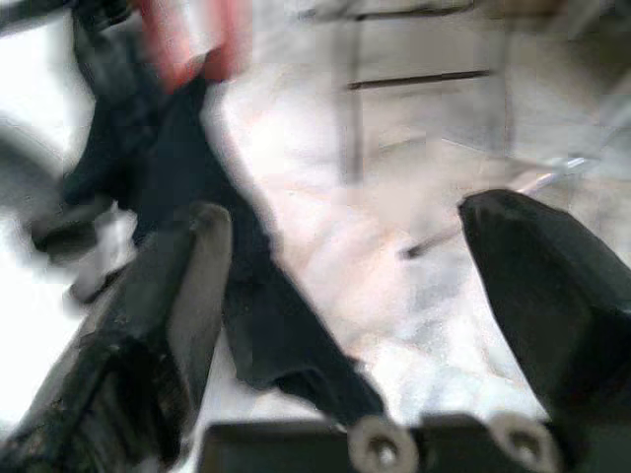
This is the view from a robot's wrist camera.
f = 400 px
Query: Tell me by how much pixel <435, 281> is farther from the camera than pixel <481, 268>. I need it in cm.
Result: 84.0
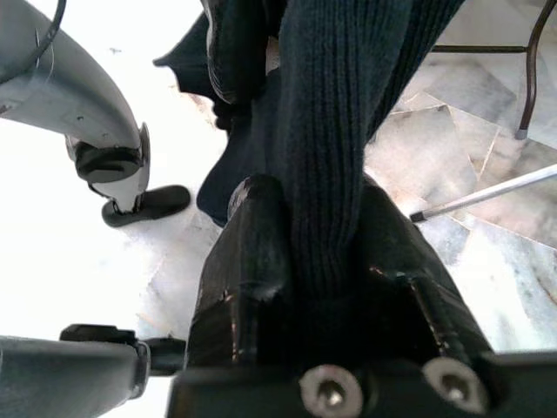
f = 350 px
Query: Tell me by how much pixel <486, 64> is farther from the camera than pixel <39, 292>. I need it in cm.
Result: 36.1
